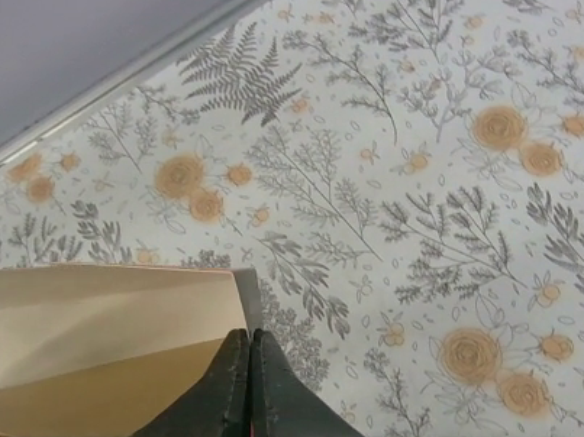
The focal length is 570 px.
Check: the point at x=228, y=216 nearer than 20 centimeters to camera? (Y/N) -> N.
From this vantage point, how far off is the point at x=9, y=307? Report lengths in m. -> Somewhere near 0.233 meters.
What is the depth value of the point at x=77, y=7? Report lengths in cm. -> About 56.2 centimeters from the camera.
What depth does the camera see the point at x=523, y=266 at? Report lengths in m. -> I'd say 0.410 meters.
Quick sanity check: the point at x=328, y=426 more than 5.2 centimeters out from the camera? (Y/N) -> Y.
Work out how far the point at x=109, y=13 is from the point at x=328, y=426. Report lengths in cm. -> Around 58.8 centimeters.
